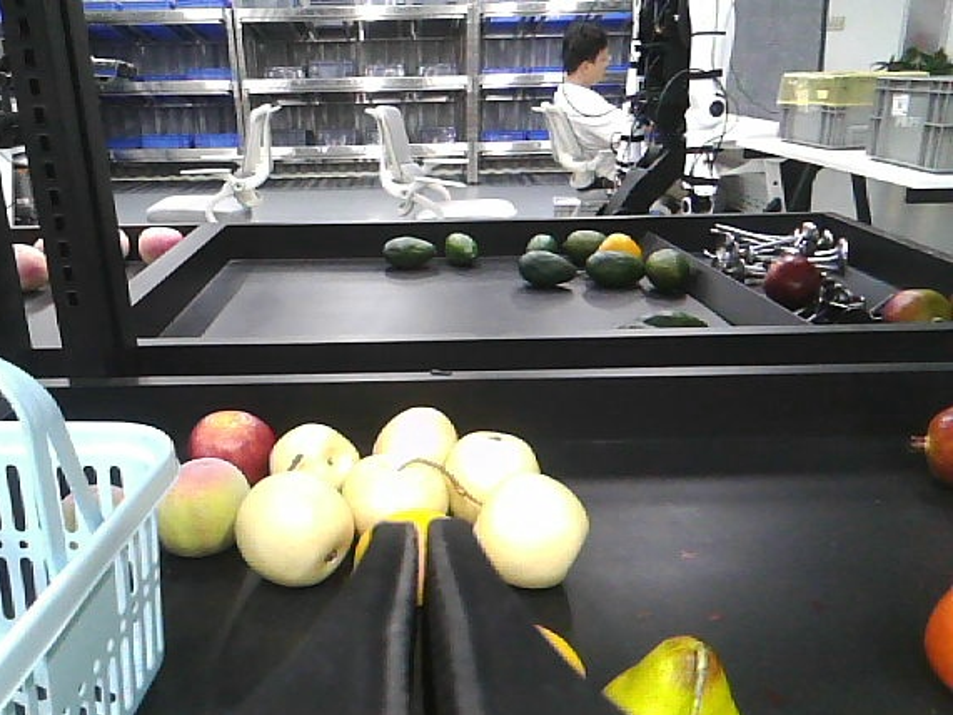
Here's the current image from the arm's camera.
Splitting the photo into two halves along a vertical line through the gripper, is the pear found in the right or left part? right
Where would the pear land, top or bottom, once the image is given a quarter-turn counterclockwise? top
